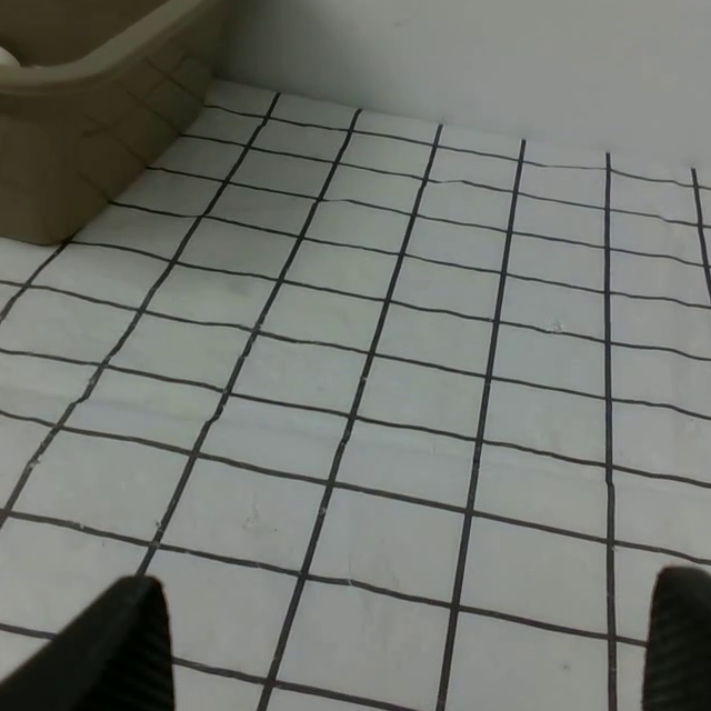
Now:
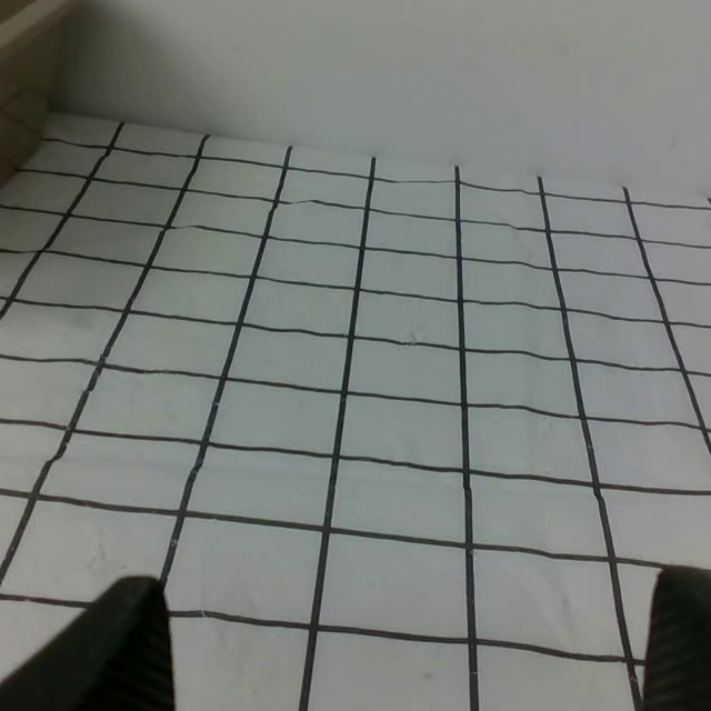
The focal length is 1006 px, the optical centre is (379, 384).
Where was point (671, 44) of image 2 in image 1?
out of view
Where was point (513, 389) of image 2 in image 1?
[660, 387]
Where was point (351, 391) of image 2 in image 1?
[495, 376]
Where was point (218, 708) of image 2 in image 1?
[363, 675]
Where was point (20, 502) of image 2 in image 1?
[182, 459]
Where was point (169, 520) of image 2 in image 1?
[318, 489]
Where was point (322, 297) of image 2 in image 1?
[469, 279]
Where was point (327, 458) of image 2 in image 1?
[470, 441]
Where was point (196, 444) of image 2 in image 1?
[344, 417]
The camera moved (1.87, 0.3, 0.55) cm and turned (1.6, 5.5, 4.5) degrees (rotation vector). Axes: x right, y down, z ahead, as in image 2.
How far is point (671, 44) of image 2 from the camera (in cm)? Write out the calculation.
Same point in image 1: out of view, so can't triangulate
Depth ≈ 53.0 cm
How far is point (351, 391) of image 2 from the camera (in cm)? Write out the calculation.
Same point in image 1: (495, 376)
Lens distortion: small
With the camera's turn undone = (495, 376) rotated by (-1.6, -5.5, -4.5) degrees = (398, 399)
Shift in x = 398 - 351 = 47 px
Pixels from centre = 398 - 379 = 19 px
Depth = (focal length · move right - pixels from centre · move ahead) / shift = (1006 · 1.87 - 19 · 0.55) / 47 = (1881.22 - 10.45) / 47 = 1870.77 / 47 = 39.8 cm
